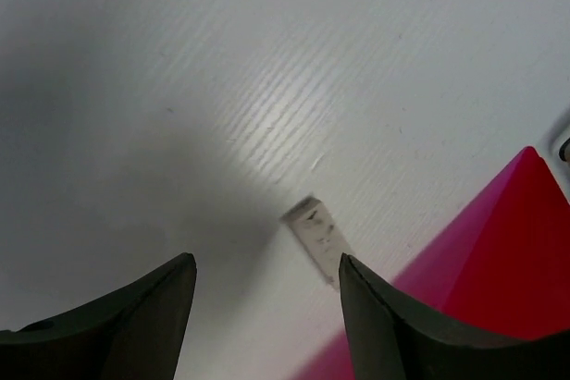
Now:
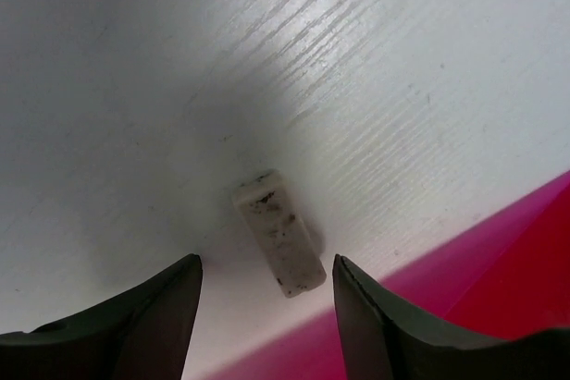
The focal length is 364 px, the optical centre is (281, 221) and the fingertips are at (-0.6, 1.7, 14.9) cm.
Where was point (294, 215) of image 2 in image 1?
[333, 225]
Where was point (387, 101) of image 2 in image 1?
[374, 137]
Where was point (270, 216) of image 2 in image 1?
[317, 228]
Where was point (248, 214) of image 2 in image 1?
[301, 229]
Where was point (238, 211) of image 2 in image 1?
[294, 229]
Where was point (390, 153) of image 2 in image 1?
[386, 172]
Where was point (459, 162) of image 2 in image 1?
[434, 168]
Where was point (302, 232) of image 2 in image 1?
[341, 237]
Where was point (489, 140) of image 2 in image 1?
[450, 149]
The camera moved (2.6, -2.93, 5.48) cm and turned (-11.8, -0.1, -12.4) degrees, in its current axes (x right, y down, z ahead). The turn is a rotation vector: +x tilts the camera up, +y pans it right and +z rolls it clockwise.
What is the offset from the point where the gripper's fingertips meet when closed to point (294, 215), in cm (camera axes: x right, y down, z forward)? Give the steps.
In image 1: (333, 225)
Lens distortion: small
Corrected for the turn = (333, 225) rotated by (11.8, 0.1, 12.4) degrees = (341, 161)
Shift in y = 161 - 215 = -54 px
Pixels from centre = 161 - 221 = -60 px
Depth = (focal length * move down - pixels from centre * move ahead) / shift = (364 * (-2.93) - (-60) * 5.48) / (-54) = (-1066.52 - (-328.8)) / (-54) = -737.72 / (-54) = 13.7 cm
Right of the camera = (x - centre x) * depth / focal length = (294 - 281) * 13.7 / 364 = 0.5 cm
Down from the camera = (y - centre y) * depth / focal length = (215 - 221) * 13.7 / 364 = -0.2 cm
Offset = (right, down, depth) - fingertips = (0.5, -0.2, 13.7) - (-0.6, 1.7, 14.9) = (1.1, -1.9, -1.2) cm
Between the fingers? no
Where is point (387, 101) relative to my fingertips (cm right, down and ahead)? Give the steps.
In image 1: (374, 137)
Lens distortion: small
Corrected for the turn = (374, 137) rotated by (11.8, 0.1, 12.4) degrees = (406, 78)
Shift in y = 78 - 101 = -23 px
Pixels from centre = 78 - 221 = -143 px
Depth = (focal length * move down - pixels from centre * move ahead) / shift = (364 * (-2.93) - (-143) * 5.48) / (-23) = (-1066.52 - (-783.64)) / (-23) = -282.88 / (-23) = 12.3 cm
Right of the camera = (x - centre x) * depth / focal length = (387 - 281) * 12.3 / 364 = 3.6 cm
Down from the camera = (y - centre y) * depth / focal length = (101 - 221) * 12.3 / 364 = -4.1 cm
Offset = (right, down, depth) - fingertips = (3.6, -4.1, 12.3) - (-0.6, 1.7, 14.9) = (4.2, -5.8, -2.6) cm
Between the fingers? no
